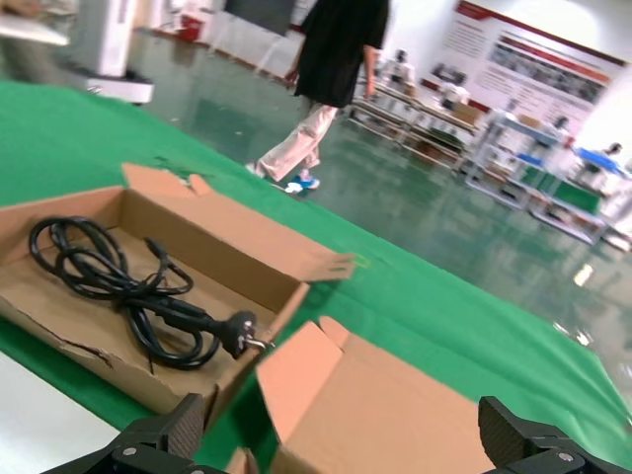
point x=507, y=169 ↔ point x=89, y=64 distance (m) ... 5.4
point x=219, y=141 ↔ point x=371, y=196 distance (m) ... 1.6
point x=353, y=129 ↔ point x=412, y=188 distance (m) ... 2.0
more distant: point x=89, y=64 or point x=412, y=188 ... point x=412, y=188
